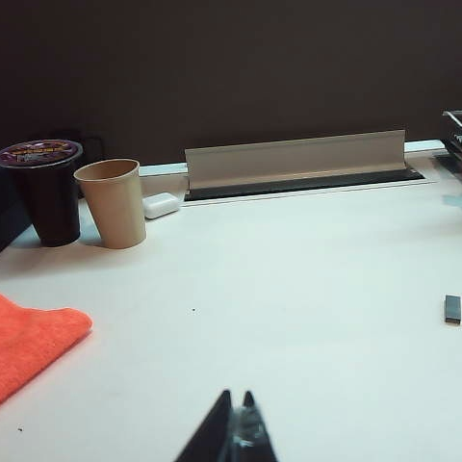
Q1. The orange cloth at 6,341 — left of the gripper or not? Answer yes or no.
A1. yes

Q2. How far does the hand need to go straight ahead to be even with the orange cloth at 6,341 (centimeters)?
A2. about 21.8 cm

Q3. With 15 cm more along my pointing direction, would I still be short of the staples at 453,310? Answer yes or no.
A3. yes

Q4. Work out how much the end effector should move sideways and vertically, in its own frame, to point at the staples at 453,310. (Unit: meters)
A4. 0.160 m to the right, 0.166 m down

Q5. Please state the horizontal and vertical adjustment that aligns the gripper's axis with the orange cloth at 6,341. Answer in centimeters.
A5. 22.7 cm to the left, 18.6 cm down

